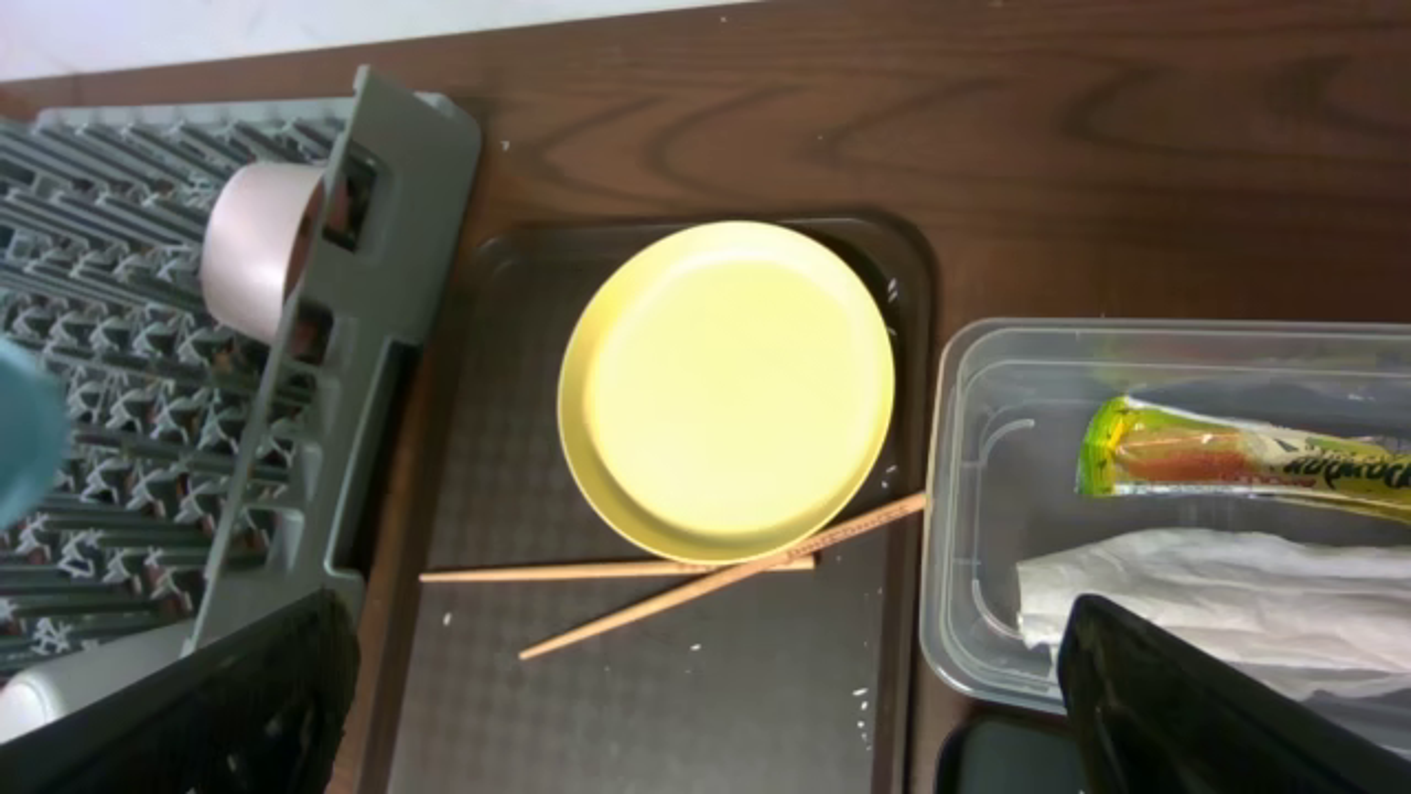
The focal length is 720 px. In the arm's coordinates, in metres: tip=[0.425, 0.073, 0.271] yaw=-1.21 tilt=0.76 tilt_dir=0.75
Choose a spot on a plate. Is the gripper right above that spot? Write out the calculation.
Plate: pixel (728, 378)
Spot straight below the gripper: (892, 607)
Offset right in the picture ≈ -0.081 m
Offset up in the picture ≈ 0.120 m
Picture right, in the arm's axes = (cos(yaw), sin(yaw)) = (cos(-1.21), sin(-1.21)) = (0.353, -0.936)
Picture up, in the arm's axes = (-sin(yaw), cos(yaw)) = (0.936, 0.353)
Move = offset right × picture right + offset up × picture up = -0.081 × (0.353, -0.936) + 0.120 × (0.936, 0.353) = (0.084, 0.118) m
Target = tip + move = (0.425, 0.073) + (0.084, 0.118) = (0.509, 0.191) m
Length of the move = √(0.084² + 0.118²) = 0.145 m
Lined up (within 0.02 m)? 0.145 ≥ 0.02, so no
